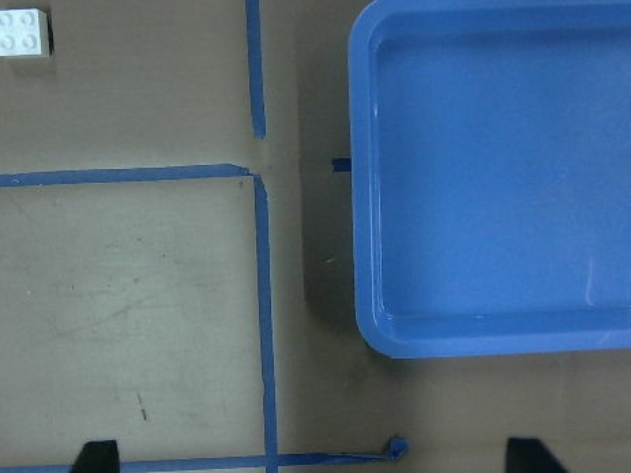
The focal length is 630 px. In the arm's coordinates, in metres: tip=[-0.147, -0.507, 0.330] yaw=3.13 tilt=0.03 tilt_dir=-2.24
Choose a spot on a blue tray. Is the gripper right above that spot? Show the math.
Blue tray: pixel (525, 117)
Spot straight below the gripper: (279, 253)
Offset right in the image ≈ 0.190 m
Offset up in the image ≈ 0.100 m
Image right, in the arm's axes = (cos(yaw), sin(yaw)) = (cos(3.13), sin(3.13)) = (-1.000, 0.012)
Image up, in the arm's axes = (-sin(yaw), cos(yaw)) = (-0.012, -1.000)
Move = offset right × image right + offset up × image up = 0.190 × (-1.000, 0.012) + 0.100 × (-0.012, -1.000) = (-0.191, -0.098) m
New position = tip + move = (-0.147, -0.507) + (-0.191, -0.098) = (-0.338, -0.605) m
Distance to move = √((-0.191)² + (-0.098)²) = 0.215 m
Lined up (within 0.02 m)? 0.215 ≥ 0.02, so no
